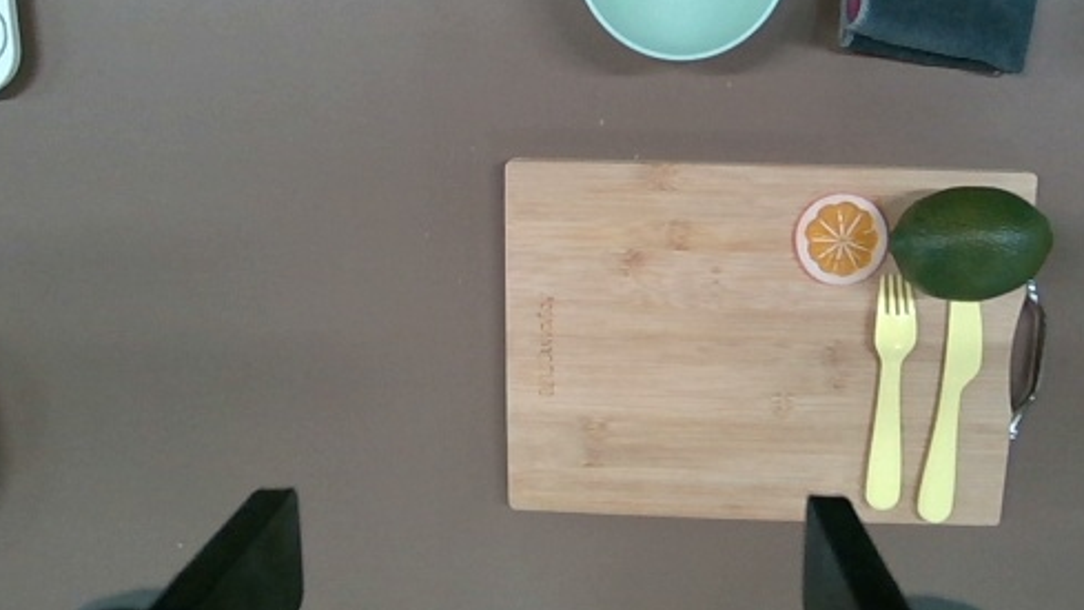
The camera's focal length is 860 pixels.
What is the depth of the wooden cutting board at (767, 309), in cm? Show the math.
Real size ≈ 24.1 cm
Edges: (763, 517), (770, 167)
Apparent size = √((770 - 763)² + (517 - 167)²) = 350 px
Distance = focal length · real size / apparent size = 860 · 24.1 / 350 = 59.2 cm
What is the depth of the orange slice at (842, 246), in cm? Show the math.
Real size ≈ 5.7 cm
Edges: (832, 196), (850, 283)
Apparent size = √((850 - 832)² + (283 - 196)²) = 89 px
Distance = focal length · real size / apparent size = 860 · 5.7 / 89 = 55.1 cm
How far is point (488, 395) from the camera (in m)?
0.584
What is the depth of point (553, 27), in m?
0.540
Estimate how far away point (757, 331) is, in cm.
55.6
